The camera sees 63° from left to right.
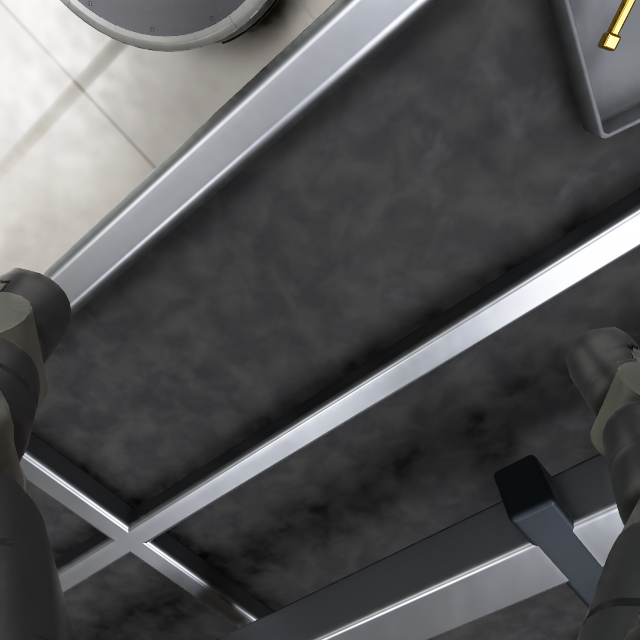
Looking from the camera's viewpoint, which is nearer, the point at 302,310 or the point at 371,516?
the point at 302,310

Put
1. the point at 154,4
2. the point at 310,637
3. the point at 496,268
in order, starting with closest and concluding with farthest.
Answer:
1. the point at 496,268
2. the point at 310,637
3. the point at 154,4

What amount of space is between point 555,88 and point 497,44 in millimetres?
81

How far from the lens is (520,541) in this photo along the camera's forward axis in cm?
64.2

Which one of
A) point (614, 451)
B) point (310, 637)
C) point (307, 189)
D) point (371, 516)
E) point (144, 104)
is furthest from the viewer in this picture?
point (144, 104)

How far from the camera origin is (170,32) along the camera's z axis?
1.135m

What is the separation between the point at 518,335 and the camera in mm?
723

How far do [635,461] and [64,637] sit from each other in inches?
4.34

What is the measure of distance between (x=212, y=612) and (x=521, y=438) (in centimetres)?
69.6

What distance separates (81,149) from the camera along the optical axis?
151.4 cm

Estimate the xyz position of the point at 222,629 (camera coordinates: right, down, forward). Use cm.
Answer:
(-19.8, 62.9, 106.9)

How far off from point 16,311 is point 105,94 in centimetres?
153.8

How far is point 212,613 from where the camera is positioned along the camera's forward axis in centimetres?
104.3

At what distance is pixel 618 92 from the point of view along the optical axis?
1.868 feet

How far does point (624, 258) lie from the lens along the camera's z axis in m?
0.665

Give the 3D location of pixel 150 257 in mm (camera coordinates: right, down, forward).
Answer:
(-218, -81, 678)

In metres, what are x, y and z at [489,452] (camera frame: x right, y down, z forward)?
(0.266, 0.208, 0.826)

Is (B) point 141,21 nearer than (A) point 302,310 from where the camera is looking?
No

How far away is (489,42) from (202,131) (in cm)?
31.4

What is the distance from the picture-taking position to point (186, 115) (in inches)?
57.62

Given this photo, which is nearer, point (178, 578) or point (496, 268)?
point (496, 268)

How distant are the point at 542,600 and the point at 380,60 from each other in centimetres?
99.0

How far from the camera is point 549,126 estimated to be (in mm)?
591
